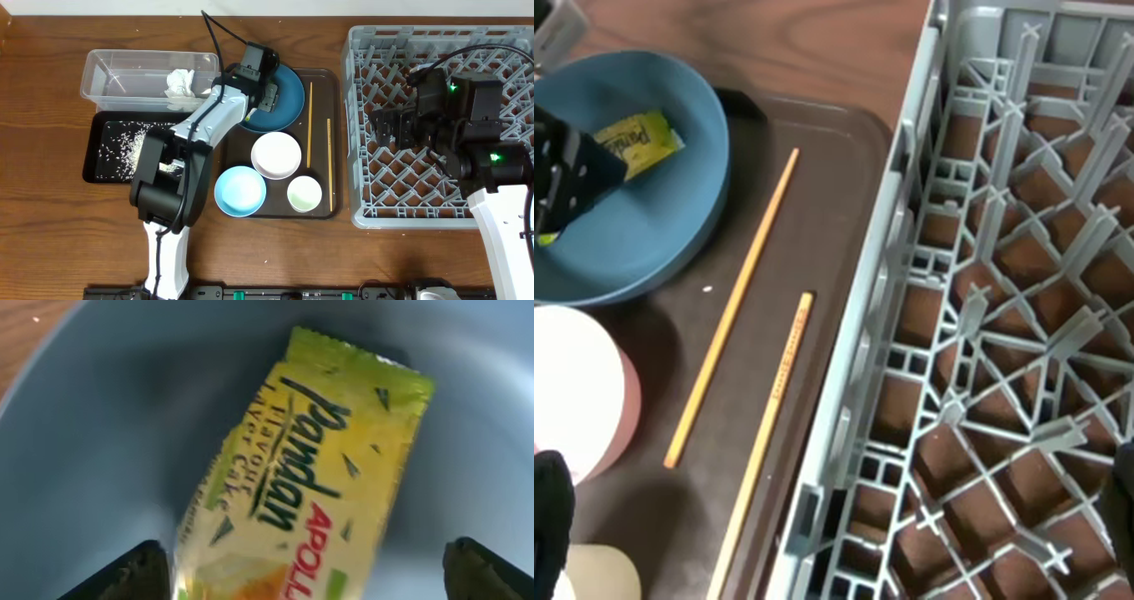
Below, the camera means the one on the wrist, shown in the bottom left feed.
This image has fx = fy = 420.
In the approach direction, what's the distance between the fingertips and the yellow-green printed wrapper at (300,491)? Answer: 24 millimetres
